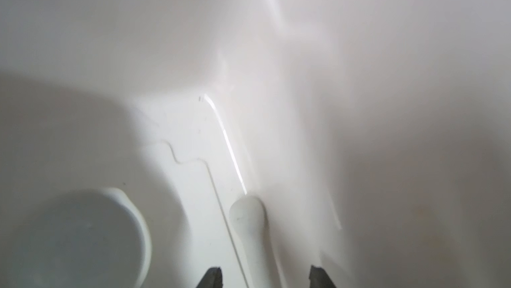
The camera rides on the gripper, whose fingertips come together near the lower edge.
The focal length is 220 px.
From the fingertips, the distance to the small white round dish at [80, 252] comes to 12.1 cm.
